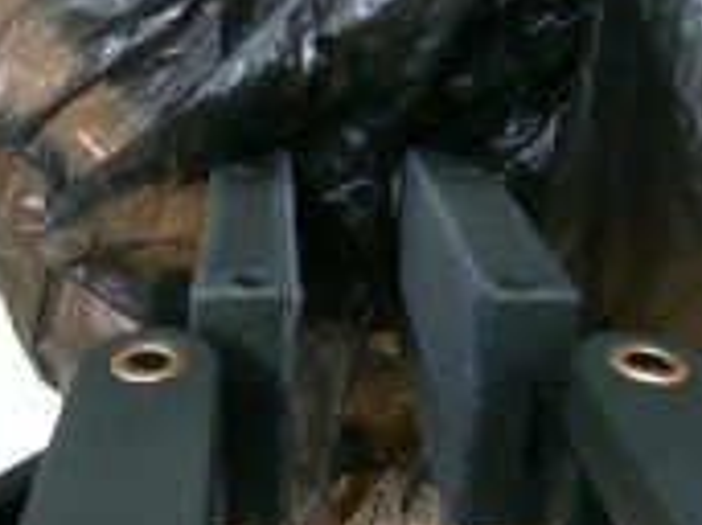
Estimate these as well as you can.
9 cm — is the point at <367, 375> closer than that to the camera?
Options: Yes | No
No
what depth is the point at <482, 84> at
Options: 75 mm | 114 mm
114 mm
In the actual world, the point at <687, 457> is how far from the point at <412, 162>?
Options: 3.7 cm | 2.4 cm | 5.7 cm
5.7 cm
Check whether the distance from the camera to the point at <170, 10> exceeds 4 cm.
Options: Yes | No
Yes
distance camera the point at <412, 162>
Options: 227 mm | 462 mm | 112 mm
112 mm
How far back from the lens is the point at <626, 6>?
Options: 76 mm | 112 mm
112 mm
